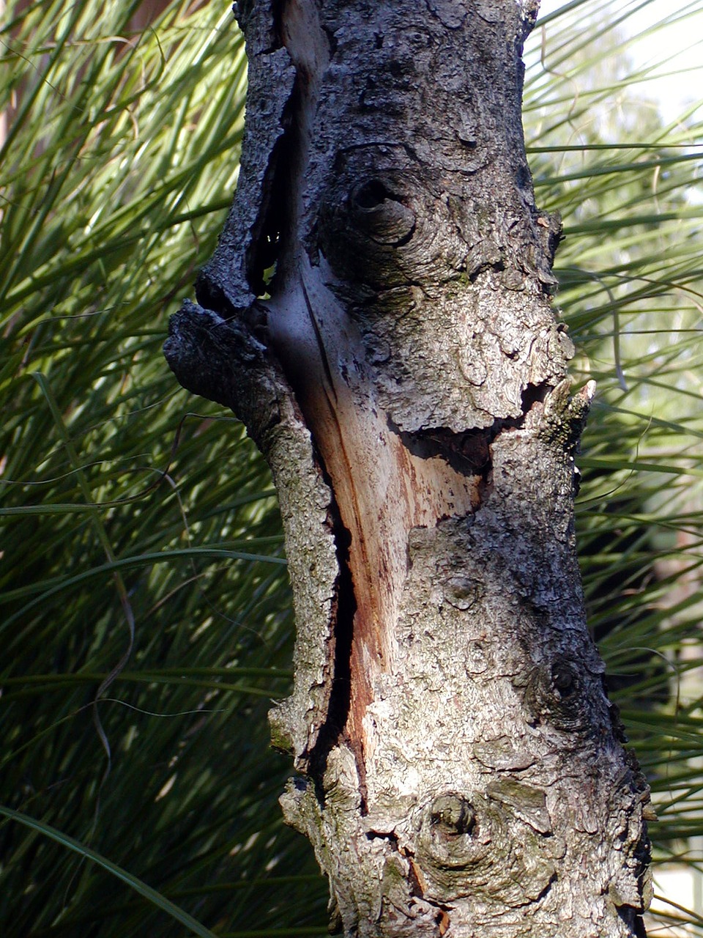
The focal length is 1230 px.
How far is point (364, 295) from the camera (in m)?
0.525
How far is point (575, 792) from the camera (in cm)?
48.4
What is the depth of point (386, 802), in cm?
49.5
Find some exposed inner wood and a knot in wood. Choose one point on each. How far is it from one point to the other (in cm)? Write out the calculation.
Exposed inner wood: at (361, 473), depth: about 53.1 cm
Knot in wood: at (558, 695), depth: about 49.0 cm
Offset in the image plane: about 11.8 cm
Depth offset = 53.1 - 49.0 = 4.1 cm
Straight-line distance = sqrt(offset in the image plane^2 + depth offset^2) = sqrt(11.8^2 + 4.1^2) = 12.5 cm
